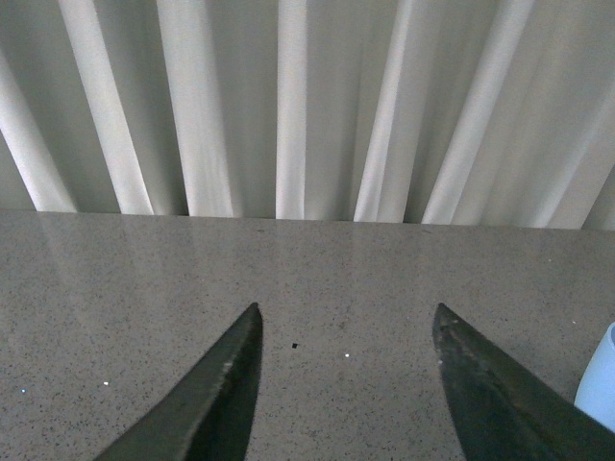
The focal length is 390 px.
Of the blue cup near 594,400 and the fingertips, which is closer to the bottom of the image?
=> The blue cup near 594,400 is closer to the bottom edge than the fingertips.
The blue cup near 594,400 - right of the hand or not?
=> yes
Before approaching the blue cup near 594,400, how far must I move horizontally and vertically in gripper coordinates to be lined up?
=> You'd move 0.246 m to the right and 0.226 m down.
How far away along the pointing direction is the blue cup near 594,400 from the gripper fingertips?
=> 0.141 m or so.
